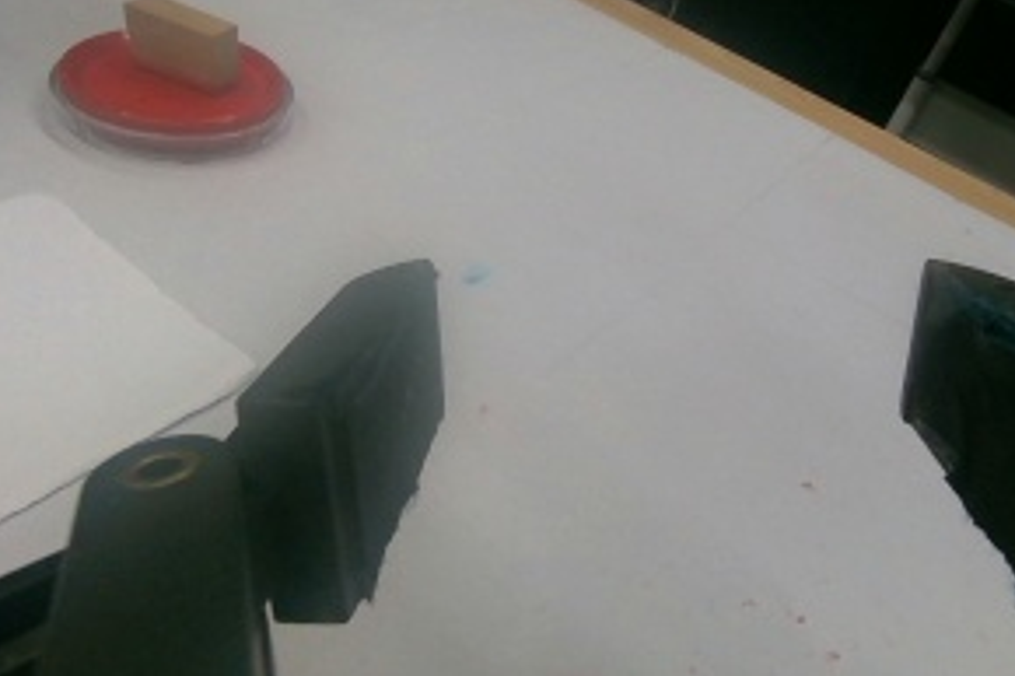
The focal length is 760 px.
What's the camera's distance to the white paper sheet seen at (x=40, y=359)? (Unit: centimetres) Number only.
19
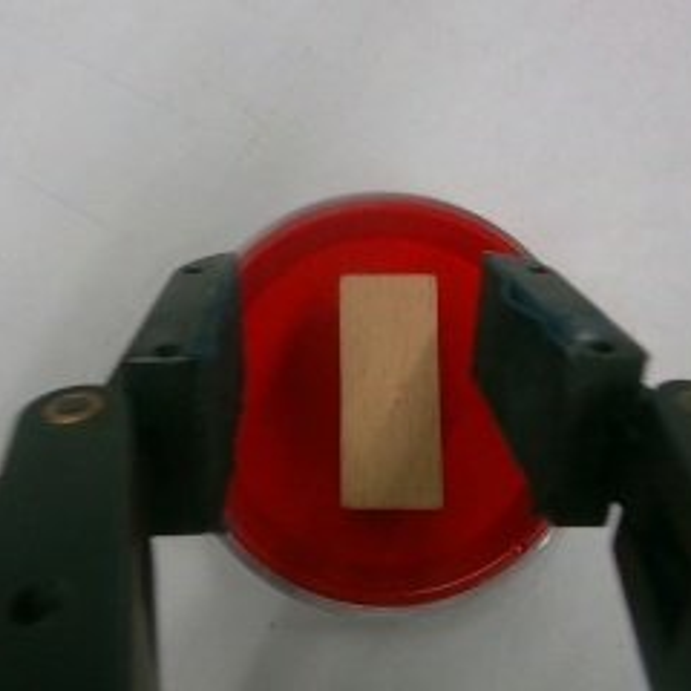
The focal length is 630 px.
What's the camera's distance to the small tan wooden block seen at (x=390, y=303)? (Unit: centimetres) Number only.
9
